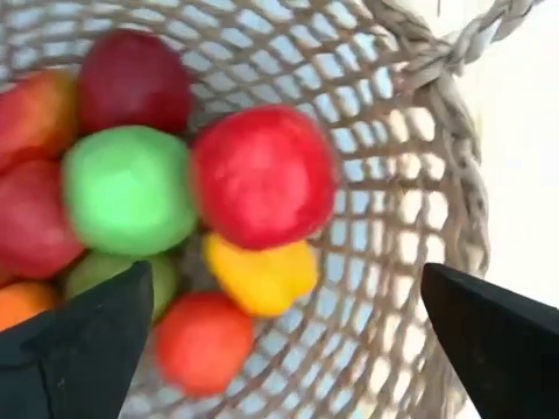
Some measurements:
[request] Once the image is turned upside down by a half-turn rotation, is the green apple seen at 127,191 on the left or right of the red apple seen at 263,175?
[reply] right
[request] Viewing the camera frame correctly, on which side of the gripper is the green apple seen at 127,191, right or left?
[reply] left
